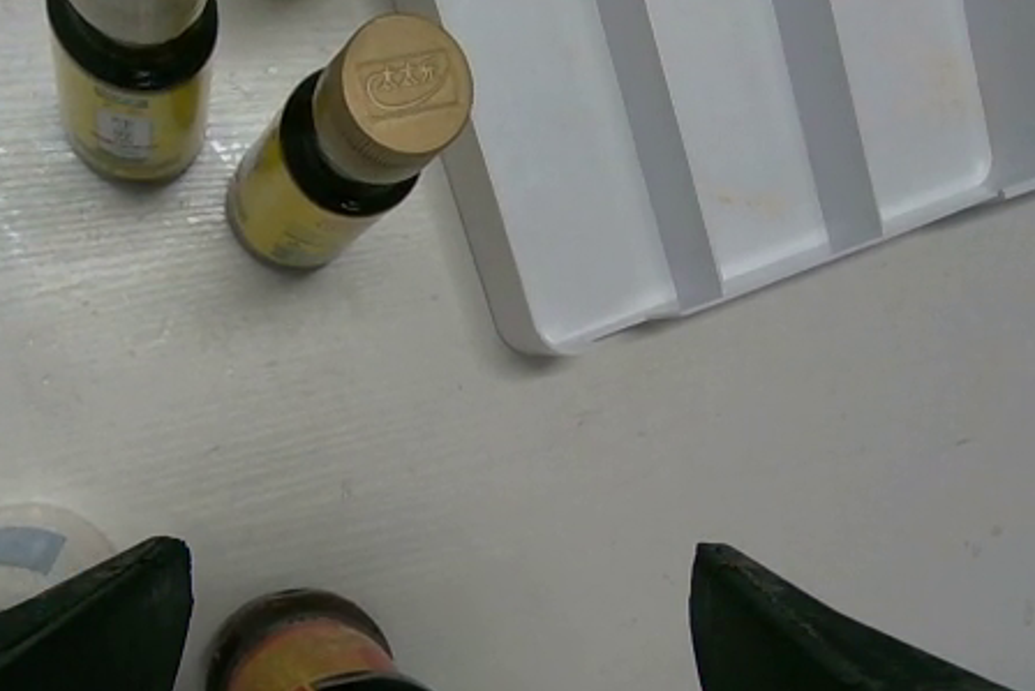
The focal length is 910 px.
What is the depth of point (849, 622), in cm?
10.5
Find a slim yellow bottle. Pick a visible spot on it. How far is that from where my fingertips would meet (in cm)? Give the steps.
Where the fingertips would meet: pixel (435, 561), depth ≈ 14.9 cm
Slim yellow bottle: pixel (132, 10), depth ≈ 16.9 cm
Forward = object depth - fingertip depth = 16.9 - 14.9 = 2.0 cm
Right of the fingertips ≈ -5.8 cm
Down from the fingertips ≈ -10.1 cm
Straight-line distance = √(forward² + right² + down²) = √(2.0² + (-5.8)² + (-10.1)²) = 11.8 cm
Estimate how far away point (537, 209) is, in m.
0.348
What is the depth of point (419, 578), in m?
0.349
